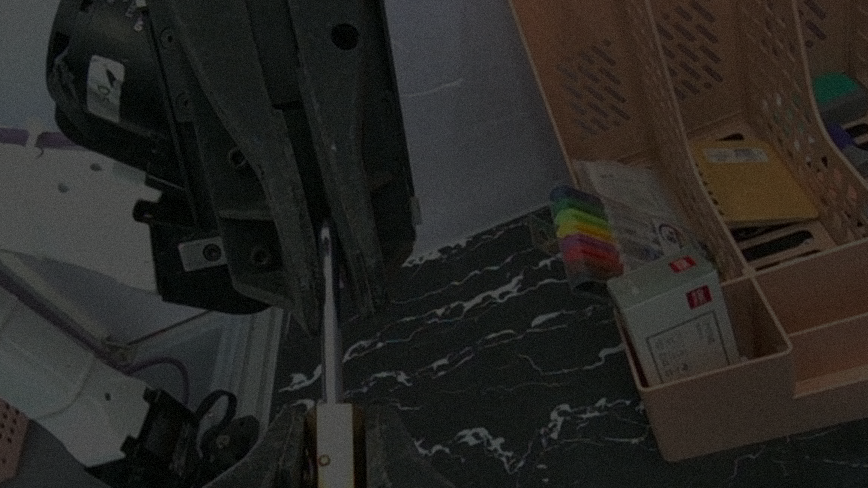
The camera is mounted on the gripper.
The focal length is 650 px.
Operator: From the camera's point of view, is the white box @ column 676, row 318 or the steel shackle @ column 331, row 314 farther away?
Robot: The white box sits farther back.
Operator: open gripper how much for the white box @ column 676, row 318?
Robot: It measures about 5.6 cm.
